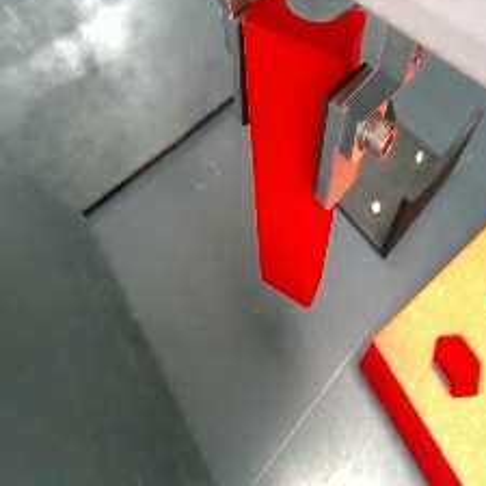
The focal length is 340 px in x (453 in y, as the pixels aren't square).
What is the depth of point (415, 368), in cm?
23.7
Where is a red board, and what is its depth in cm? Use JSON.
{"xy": [292, 63], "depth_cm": 12.8}
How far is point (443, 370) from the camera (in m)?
0.244
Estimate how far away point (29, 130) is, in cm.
31.6
